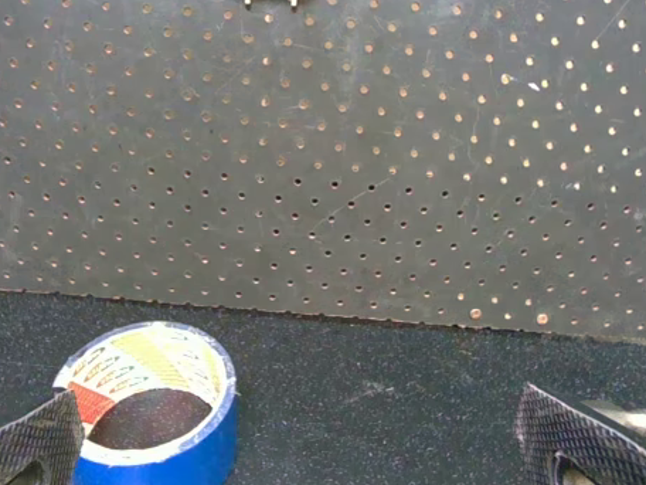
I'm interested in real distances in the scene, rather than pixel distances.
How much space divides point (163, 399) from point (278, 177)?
16.1 centimetres

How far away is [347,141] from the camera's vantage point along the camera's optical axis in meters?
0.31

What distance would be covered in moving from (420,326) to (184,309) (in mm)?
181

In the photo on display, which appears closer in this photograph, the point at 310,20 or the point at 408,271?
the point at 310,20

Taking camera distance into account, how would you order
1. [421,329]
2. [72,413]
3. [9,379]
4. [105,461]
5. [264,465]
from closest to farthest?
[72,413] < [105,461] < [264,465] < [9,379] < [421,329]

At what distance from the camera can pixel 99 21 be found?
0.28m

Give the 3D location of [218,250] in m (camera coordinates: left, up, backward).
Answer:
(0.077, -0.006, -0.338)

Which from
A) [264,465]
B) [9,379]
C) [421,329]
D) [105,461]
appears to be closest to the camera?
[105,461]

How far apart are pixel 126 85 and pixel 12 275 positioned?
0.579 ft

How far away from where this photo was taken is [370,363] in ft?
1.05

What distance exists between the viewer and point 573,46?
0.29 meters

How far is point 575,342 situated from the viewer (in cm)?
36.1

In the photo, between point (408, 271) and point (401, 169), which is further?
point (408, 271)

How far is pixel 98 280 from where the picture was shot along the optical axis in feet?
1.14

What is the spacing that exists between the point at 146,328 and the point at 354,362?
0.14m

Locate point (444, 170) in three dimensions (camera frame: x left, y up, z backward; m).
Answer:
(-0.081, 0.048, -0.319)

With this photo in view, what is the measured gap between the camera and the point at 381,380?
12.11 inches

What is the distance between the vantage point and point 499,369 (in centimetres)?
32.8

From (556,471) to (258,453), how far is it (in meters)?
0.20

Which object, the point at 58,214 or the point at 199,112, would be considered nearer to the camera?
the point at 199,112

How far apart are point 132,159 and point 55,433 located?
10.32 inches

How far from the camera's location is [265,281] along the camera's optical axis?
34.7cm

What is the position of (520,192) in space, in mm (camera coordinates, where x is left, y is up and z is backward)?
(-135, 34, -325)
